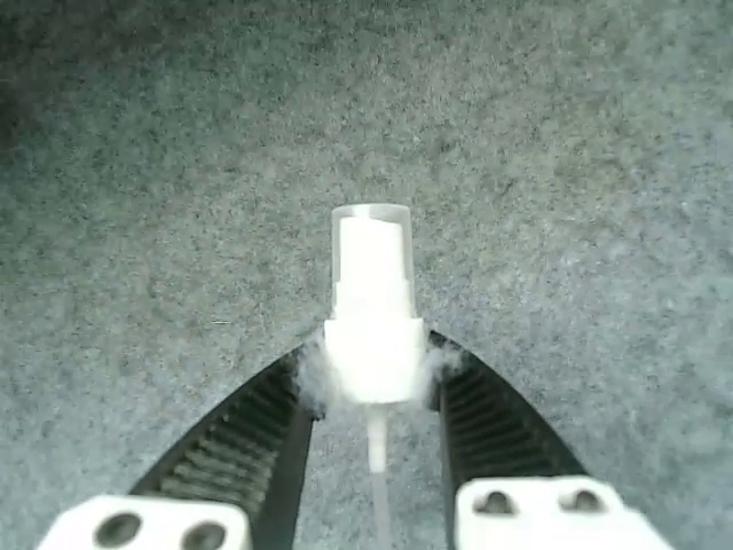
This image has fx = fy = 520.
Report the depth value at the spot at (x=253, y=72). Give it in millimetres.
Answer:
204 millimetres
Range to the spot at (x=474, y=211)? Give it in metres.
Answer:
0.199 metres
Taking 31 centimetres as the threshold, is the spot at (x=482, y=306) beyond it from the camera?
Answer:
Nope
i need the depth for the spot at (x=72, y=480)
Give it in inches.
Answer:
8.6 inches
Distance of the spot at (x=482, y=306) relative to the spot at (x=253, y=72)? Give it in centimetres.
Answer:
12.8 centimetres
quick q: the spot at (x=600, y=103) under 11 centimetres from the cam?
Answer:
Nope
